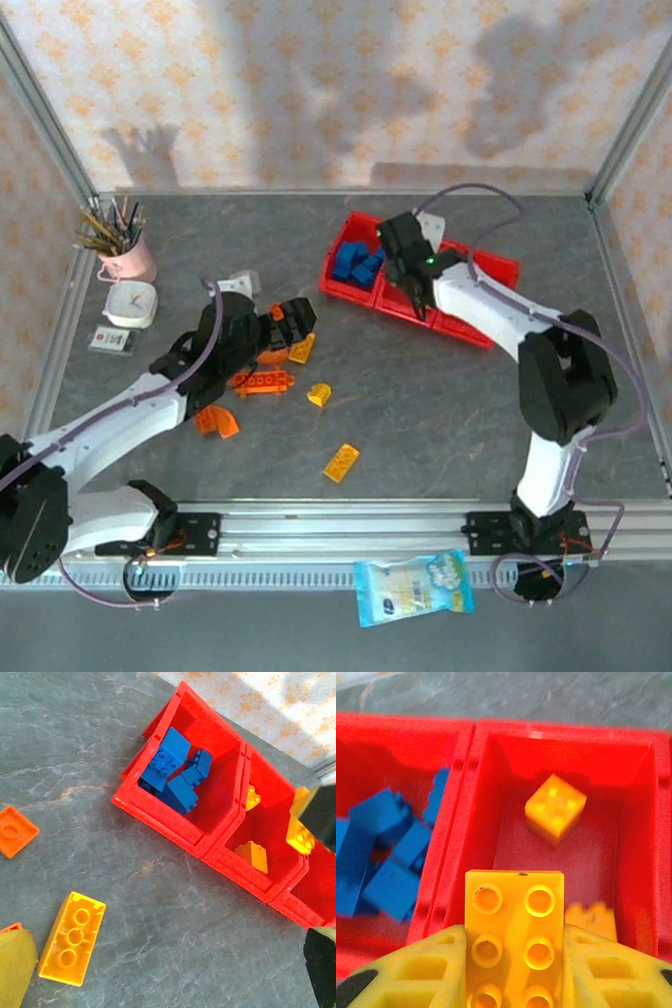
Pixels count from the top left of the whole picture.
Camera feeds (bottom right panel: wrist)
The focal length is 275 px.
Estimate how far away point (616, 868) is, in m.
0.210
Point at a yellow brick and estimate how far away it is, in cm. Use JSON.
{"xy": [513, 907], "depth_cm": 8.5}
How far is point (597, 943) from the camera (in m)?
0.078
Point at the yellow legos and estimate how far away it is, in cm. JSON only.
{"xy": [555, 815], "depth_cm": 19.3}
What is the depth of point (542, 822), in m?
0.198
